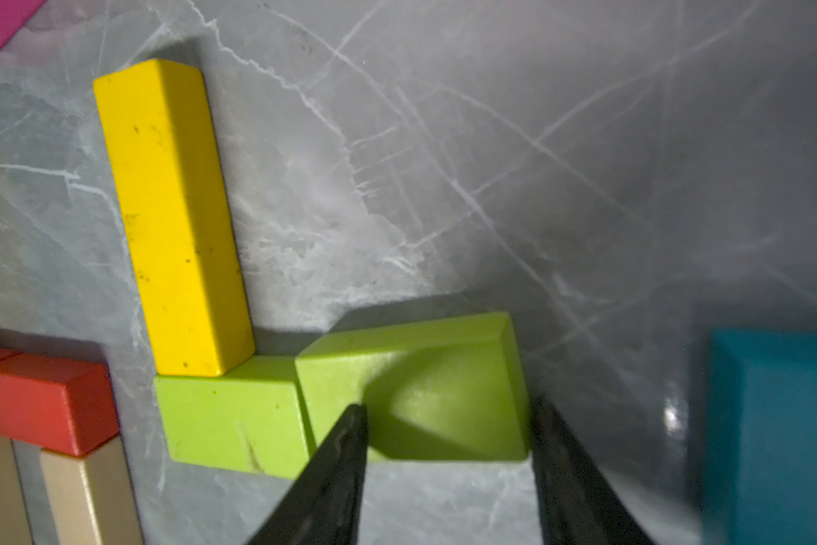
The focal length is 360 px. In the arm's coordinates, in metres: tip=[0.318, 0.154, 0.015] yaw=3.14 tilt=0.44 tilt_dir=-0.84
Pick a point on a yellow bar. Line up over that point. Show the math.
Yellow bar: at (175, 222)
Where the gripper would land: (437, 425)
Offset right in the image ≈ -0.076 m
Offset up in the image ≈ 0.048 m
Image right, in the arm's axes = (cos(yaw), sin(yaw)) = (cos(3.14), sin(3.14)) = (-1.000, 0.002)
Image up, in the arm's axes = (-sin(yaw), cos(yaw)) = (-0.002, -1.000)
Move = offset right × image right + offset up × image up = -0.076 × (-1.000, 0.002) + 0.048 × (-0.002, -1.000) = (0.076, -0.048) m
Goal = tip + move = (0.318, 0.154) + (0.076, -0.048) = (0.394, 0.106) m
Distance to move = √(0.076² + (-0.048)²) = 0.090 m
Lined up before the move (within 0.02 m)? 0.090 ≥ 0.02, so no
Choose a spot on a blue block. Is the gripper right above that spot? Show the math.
Blue block: at (809, 433)
Where the gripper would land: (437, 425)
Offset right in the image ≈ 0.072 m
Offset up in the image ≈ 0.019 m, after correcting for the viewing angle (in raw pixels, the point is below the landing spot)
Image right, in the arm's axes = (cos(yaw), sin(yaw)) = (cos(3.14), sin(3.14)) = (-1.000, 0.002)
Image up, in the arm's axes = (-sin(yaw), cos(yaw)) = (-0.002, -1.000)
Move = offset right × image right + offset up × image up = 0.072 × (-1.000, 0.002) + 0.019 × (-0.002, -1.000) = (-0.072, -0.019) m
Goal = tip + move = (0.318, 0.154) + (-0.072, -0.019) = (0.246, 0.135) m
Distance to move = √((-0.072)² + (-0.019)²) = 0.074 m
Lined up (within 0.02 m)? 0.074 ≥ 0.02, so no
